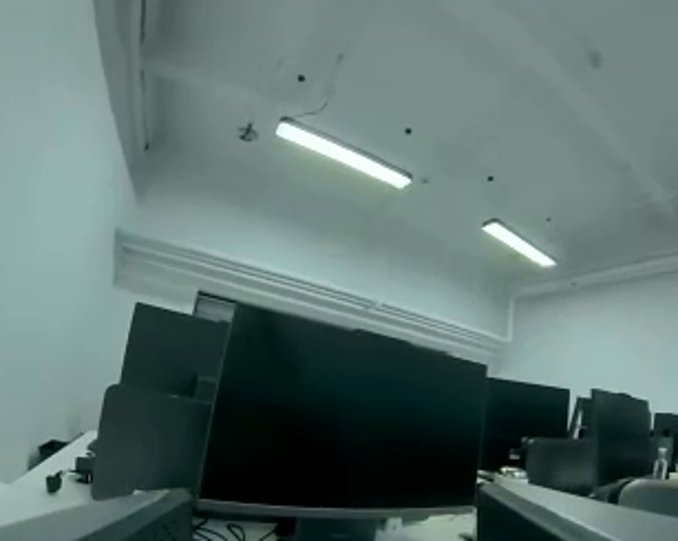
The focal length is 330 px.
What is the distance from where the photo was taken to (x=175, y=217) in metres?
3.505

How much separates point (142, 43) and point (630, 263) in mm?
5652

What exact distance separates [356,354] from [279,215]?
359.8 centimetres

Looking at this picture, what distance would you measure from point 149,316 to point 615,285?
513.3 cm

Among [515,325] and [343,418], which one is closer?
[343,418]

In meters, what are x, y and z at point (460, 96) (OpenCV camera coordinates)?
(1.009, -1.521, 2.660)

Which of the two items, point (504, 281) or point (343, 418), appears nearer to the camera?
point (343, 418)

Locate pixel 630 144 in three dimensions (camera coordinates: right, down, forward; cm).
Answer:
(265.2, -127.8, 244.9)

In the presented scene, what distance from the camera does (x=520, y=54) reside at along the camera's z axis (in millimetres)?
2130

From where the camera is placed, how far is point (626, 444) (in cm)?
82.4

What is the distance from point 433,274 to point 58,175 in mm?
4303

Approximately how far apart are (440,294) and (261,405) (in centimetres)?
446.1

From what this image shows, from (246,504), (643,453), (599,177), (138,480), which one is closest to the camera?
(246,504)

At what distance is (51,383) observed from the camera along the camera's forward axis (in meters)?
1.782

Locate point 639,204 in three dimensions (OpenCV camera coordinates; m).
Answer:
(3.430, -0.901, 3.069)

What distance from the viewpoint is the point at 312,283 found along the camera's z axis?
150.82 inches

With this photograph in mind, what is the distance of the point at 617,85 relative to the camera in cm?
202.2

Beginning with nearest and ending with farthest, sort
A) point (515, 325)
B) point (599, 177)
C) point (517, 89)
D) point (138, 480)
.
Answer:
1. point (138, 480)
2. point (517, 89)
3. point (599, 177)
4. point (515, 325)

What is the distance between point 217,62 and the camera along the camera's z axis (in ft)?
8.902

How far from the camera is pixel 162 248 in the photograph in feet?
10.507

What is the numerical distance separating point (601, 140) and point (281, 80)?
2.950m

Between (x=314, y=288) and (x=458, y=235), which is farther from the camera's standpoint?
(x=458, y=235)

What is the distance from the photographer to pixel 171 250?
127.76 inches
